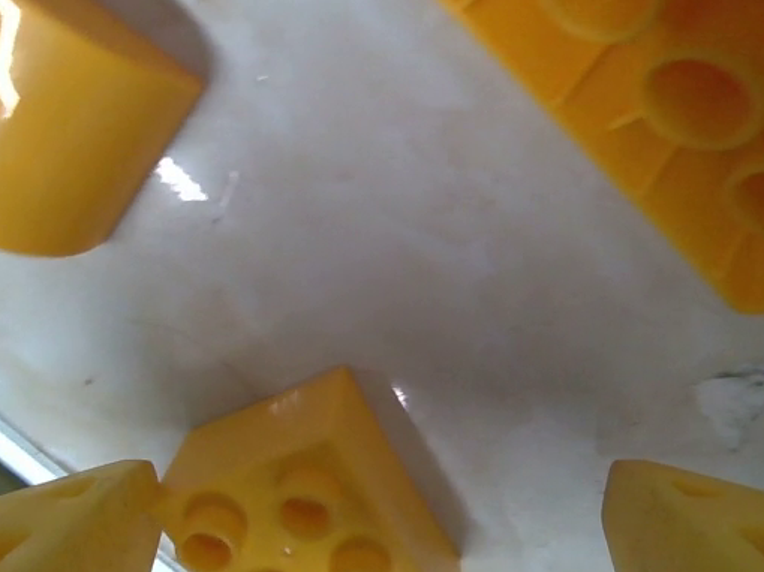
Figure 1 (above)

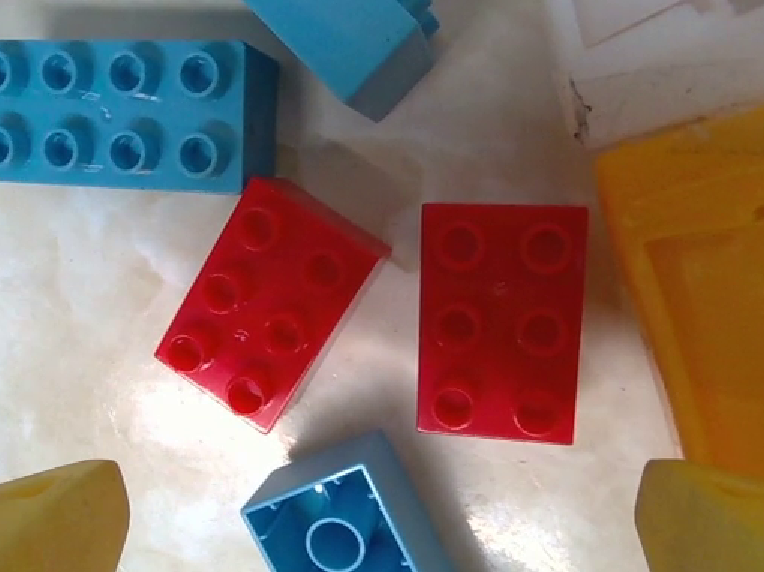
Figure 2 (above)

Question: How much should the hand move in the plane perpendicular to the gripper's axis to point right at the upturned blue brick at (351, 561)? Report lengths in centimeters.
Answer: Left: 0.7 centimeters, down: 4.0 centimeters.

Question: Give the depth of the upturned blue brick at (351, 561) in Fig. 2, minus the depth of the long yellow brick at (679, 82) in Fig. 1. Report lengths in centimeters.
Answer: 6.5 centimeters.

